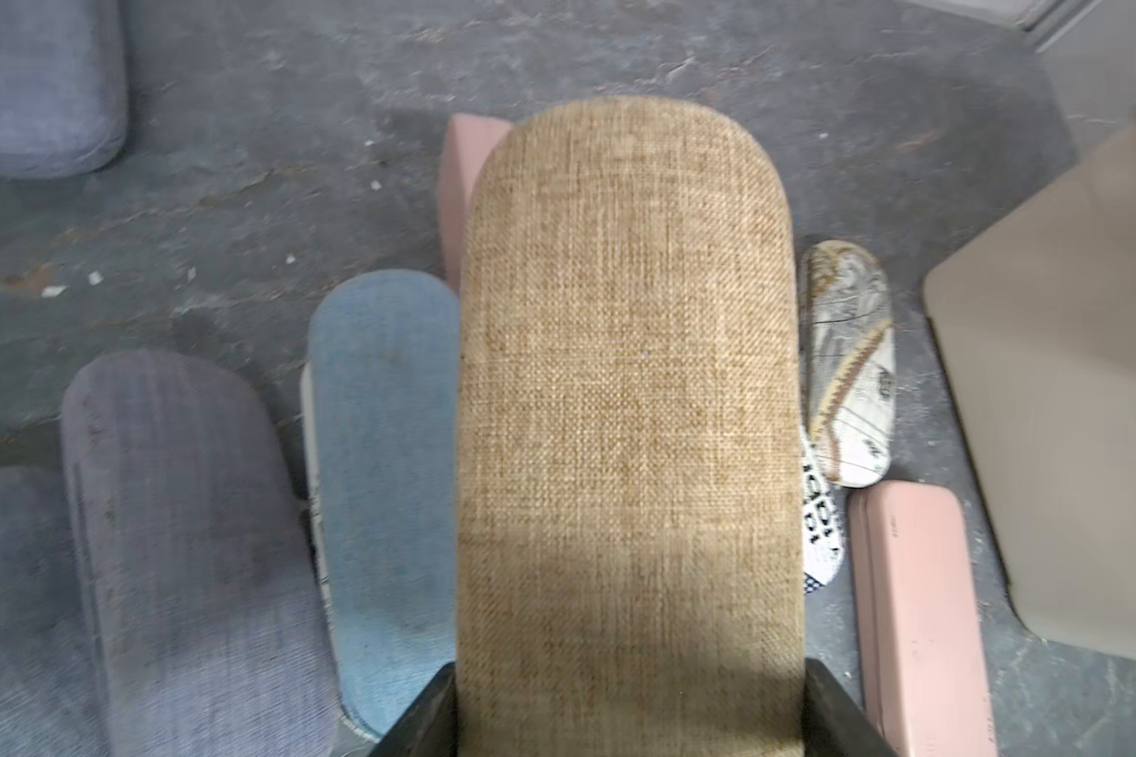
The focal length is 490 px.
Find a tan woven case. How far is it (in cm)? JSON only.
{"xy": [629, 420], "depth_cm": 8.0}
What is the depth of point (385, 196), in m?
0.27
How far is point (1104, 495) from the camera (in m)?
0.27
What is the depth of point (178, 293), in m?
0.22
